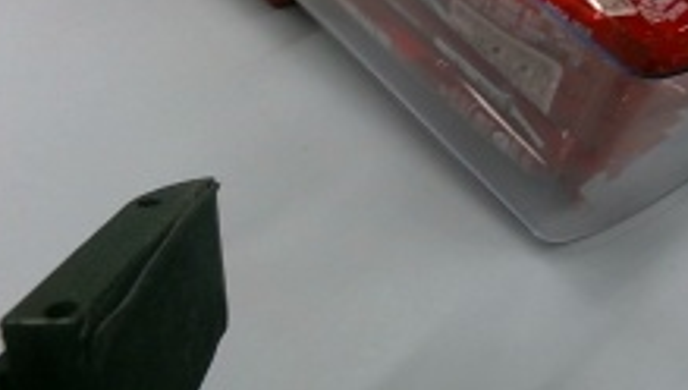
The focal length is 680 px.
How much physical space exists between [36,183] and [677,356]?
156 millimetres

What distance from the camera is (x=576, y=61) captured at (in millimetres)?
106

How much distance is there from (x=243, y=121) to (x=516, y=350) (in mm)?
94

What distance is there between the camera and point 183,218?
0.088m

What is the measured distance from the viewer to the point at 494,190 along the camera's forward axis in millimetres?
150

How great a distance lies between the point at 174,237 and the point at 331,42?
0.424 ft

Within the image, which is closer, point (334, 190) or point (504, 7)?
point (504, 7)

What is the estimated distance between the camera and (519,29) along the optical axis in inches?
4.42

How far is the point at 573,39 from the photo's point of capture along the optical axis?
0.104m

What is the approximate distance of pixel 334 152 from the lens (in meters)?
0.175

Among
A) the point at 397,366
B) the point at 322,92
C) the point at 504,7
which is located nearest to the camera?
the point at 504,7

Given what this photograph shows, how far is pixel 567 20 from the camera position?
103 millimetres

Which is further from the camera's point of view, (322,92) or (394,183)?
(322,92)

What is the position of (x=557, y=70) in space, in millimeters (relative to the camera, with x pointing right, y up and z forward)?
(36, 21, 111)

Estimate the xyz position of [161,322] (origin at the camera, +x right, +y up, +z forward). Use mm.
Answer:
(-21, -14, 81)

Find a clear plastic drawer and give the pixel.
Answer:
[633,127]

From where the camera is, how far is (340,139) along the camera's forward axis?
0.177 meters

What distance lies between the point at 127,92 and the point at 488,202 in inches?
4.21
